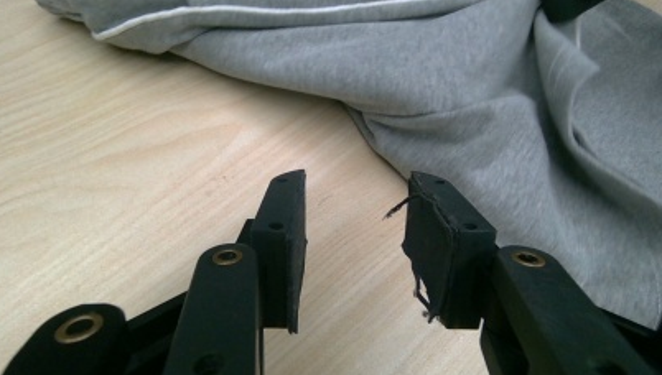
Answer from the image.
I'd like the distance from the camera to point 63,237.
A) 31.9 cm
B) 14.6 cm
B
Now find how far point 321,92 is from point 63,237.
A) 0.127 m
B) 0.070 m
A
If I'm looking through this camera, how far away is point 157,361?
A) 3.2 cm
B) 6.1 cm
B
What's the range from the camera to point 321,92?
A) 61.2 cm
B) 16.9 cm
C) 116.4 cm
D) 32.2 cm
B
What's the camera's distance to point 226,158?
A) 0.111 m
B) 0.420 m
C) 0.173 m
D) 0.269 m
C
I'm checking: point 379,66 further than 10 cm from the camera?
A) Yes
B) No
A
